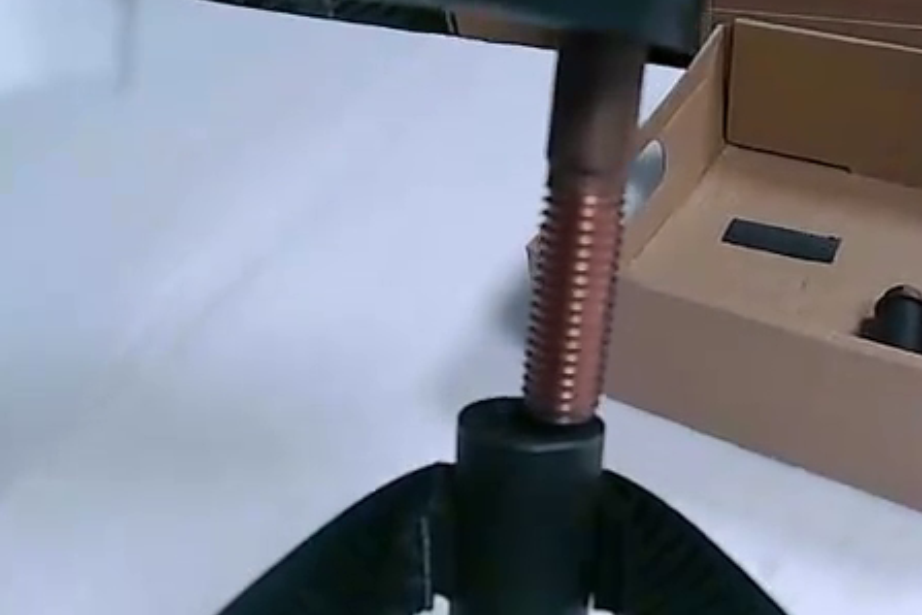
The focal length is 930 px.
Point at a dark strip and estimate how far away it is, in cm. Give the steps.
Location: (743, 234)
Edges: (726, 231), (835, 251)
Size in the image = sqrt((835 - 726)**2 + (251 - 231)**2) = 111 px
True size ~ 5.0 cm
Depth = focal length * true size / size in the image = 930 * 5.0 / 111 = 41.9 cm
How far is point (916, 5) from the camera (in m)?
1.24
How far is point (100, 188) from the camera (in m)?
0.52
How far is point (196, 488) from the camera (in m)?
0.35
